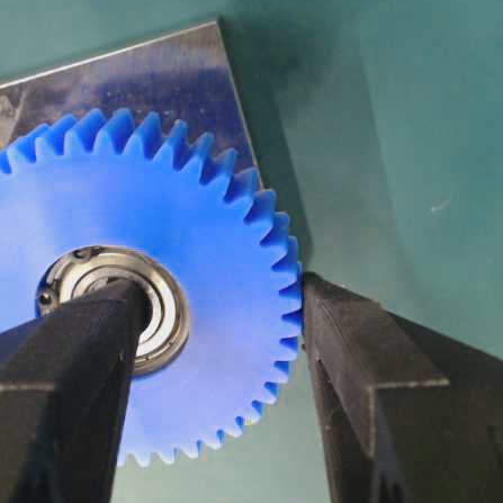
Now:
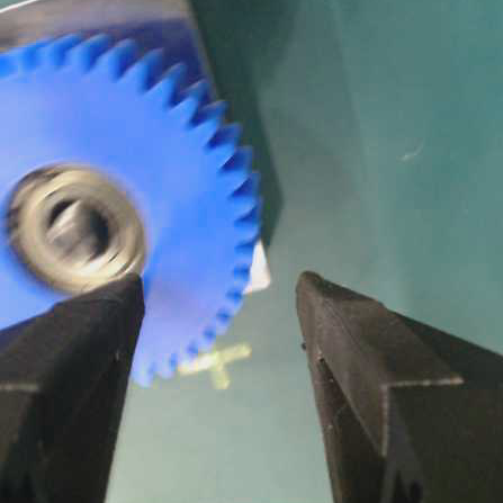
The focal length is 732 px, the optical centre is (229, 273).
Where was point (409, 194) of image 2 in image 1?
[436, 247]
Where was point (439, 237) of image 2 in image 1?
[465, 289]
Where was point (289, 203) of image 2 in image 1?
[320, 254]
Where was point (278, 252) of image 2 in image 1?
hidden
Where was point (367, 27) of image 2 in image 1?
[399, 89]
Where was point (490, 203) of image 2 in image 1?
out of view
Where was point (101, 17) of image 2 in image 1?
[145, 78]
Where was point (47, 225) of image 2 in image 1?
moved
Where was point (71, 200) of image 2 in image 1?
moved
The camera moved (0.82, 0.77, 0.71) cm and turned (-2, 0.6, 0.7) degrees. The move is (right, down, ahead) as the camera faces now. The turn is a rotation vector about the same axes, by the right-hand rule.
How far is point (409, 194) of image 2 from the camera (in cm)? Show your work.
Match in image 1: (436, 247)
Lens distortion: small
Corrected for the turn = (436, 247) rotated by (2, -0.6, -0.7) degrees = (428, 219)
Parallax in y = 219 − 194 = 25 px
Pixels from centre = 219 − 273 = -54 px
Depth = (focal length × move down − pixels from centre × move ahead) ÷ parallax = (732 × 0.77 − (-54) × 0.71) ÷ 25 = (563.64 − (-38.34)) ÷ 25 = 601.98 ÷ 25 = 24.1 cm
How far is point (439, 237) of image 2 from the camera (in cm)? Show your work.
Match in image 1: (465, 289)
Lens distortion: small
Corrected for the turn = (465, 289) rotated by (2, -0.6, -0.7) degrees = (457, 261)
Parallax in y = 261 − 237 = 24 px
Pixels from centre = 261 − 273 = -12 px
Depth = (focal length × move down − pixels from centre × move ahead) ÷ parallax = (732 × 0.77 − (-12) × 0.71) ÷ 24 = (563.64 − (-8.52)) ÷ 24 = 572.16 ÷ 24 = 23.8 cm
